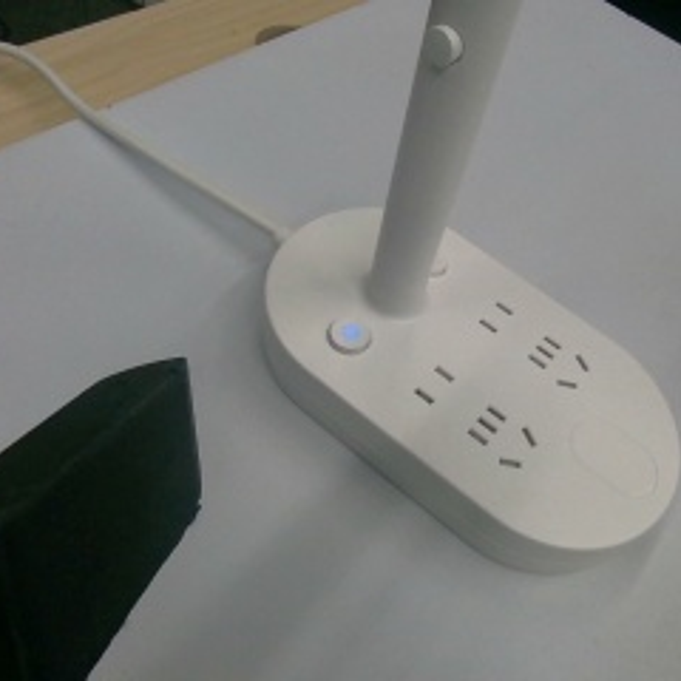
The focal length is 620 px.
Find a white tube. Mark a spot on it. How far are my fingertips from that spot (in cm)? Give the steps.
Where the fingertips would meet: at (478, 381), depth ≈ 11.4 cm
White tube: at (418, 225), depth ≈ 20.3 cm
Ahead = object depth - fingertip depth = 20.3 - 11.4 = 8.9 cm
Right of the fingertips ≈ -1.2 cm
Down from the fingertips ≈ -4.5 cm
Distance = √(ahead² + right² + down²) = √(8.9² + (-1.2)² + (-4.5)²) = 10.0 cm
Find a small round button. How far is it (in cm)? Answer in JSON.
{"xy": [347, 333], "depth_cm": 22.8}
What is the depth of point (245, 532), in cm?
21.3
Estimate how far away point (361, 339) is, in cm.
22.9
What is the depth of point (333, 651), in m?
0.20
